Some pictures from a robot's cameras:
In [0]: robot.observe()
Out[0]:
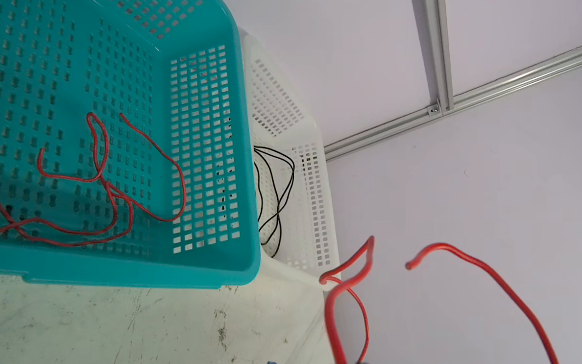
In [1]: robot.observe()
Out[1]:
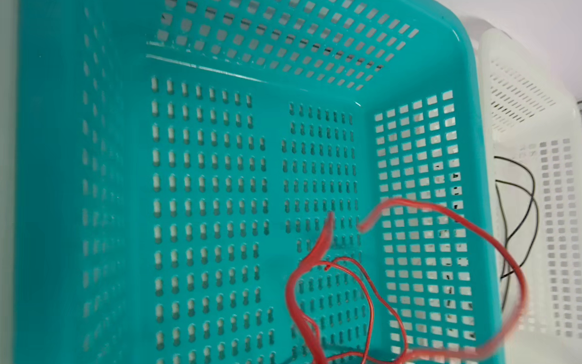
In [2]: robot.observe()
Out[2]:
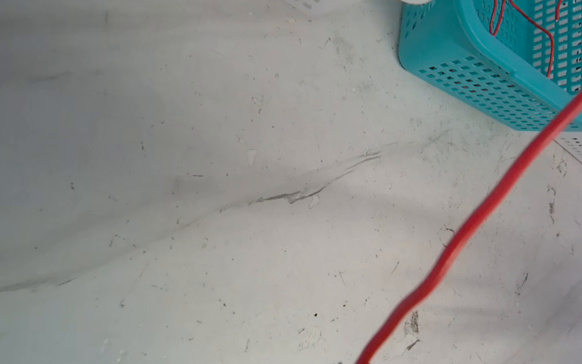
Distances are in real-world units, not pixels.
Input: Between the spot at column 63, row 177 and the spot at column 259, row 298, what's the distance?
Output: About 5.0 inches
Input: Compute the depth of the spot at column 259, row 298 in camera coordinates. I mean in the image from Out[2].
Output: About 9.0 inches
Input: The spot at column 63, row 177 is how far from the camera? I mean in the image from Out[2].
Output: About 7.8 inches
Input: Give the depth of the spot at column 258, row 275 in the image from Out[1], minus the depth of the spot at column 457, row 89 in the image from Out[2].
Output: -2.1 inches
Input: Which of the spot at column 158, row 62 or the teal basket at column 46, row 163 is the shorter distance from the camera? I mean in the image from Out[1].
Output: The teal basket at column 46, row 163
